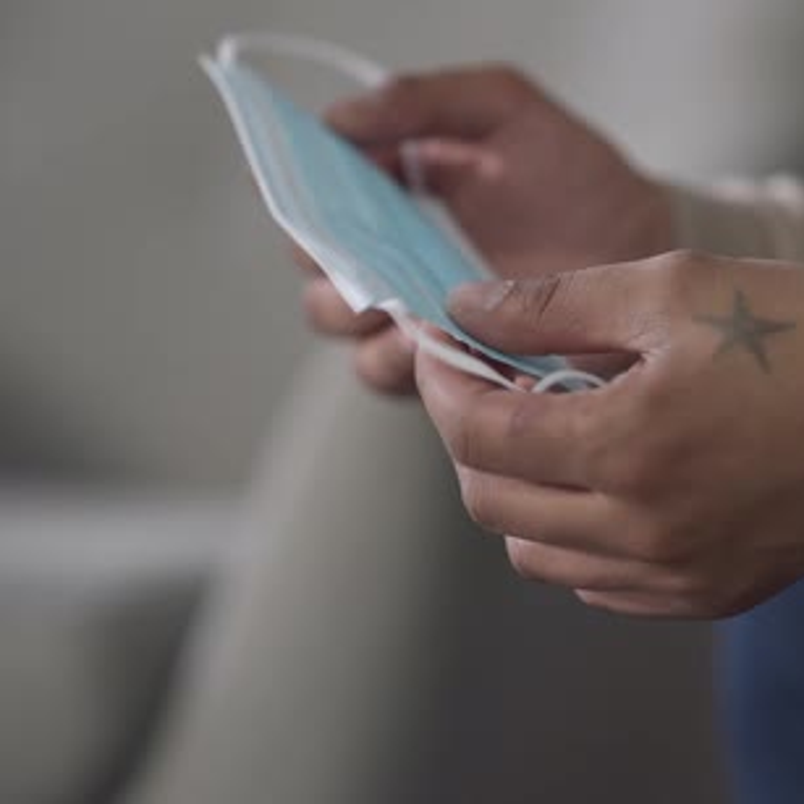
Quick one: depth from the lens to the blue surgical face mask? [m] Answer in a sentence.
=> The blue surgical face mask sits about 1.101 m away.
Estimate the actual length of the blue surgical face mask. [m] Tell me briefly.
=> Roughly 0.160 m at its longest.
